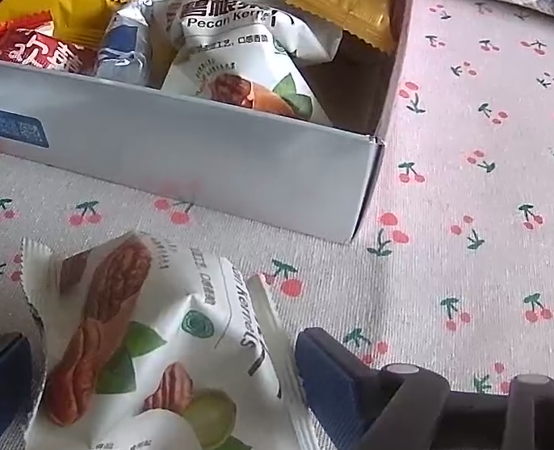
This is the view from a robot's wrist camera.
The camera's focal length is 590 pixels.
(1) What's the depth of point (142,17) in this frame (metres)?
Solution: 0.211
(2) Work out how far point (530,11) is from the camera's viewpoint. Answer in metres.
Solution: 0.316
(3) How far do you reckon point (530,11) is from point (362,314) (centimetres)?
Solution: 23.9
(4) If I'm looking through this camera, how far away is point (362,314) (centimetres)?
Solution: 17.8
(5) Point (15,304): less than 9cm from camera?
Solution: Nope
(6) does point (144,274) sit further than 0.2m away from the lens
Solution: Nope
